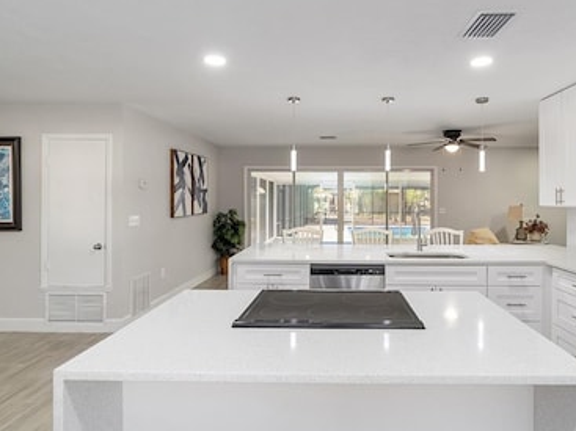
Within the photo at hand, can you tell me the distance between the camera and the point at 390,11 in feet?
7.42

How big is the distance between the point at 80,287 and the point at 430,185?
5.65m

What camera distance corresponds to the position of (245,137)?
715cm

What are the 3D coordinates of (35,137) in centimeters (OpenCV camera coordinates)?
(-253, -81, 492)

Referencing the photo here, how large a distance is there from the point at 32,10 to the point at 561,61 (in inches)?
128

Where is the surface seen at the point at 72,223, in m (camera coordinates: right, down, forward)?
(-2.15, 0.07, 4.91)

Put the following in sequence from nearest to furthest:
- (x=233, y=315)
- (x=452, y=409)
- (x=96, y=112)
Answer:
(x=452, y=409), (x=233, y=315), (x=96, y=112)

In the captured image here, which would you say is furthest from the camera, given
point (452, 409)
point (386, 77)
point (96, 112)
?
point (96, 112)

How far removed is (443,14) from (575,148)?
2.08 meters

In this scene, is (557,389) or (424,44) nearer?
(557,389)

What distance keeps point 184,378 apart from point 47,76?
11.0ft

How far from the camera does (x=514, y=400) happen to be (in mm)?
1540

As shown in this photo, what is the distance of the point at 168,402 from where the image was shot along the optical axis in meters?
1.67

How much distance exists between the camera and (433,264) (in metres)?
3.66

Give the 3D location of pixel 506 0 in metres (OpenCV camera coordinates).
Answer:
(1.06, -1.05, 2.07)

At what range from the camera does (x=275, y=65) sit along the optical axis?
3244 millimetres

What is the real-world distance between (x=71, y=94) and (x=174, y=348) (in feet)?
12.3

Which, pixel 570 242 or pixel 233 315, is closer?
pixel 233 315

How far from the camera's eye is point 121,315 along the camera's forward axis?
4.98 metres

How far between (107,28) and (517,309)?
3.55m

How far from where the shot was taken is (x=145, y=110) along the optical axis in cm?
512

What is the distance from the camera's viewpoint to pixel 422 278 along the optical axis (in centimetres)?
365

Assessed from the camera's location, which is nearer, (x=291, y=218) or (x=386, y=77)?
(x=386, y=77)
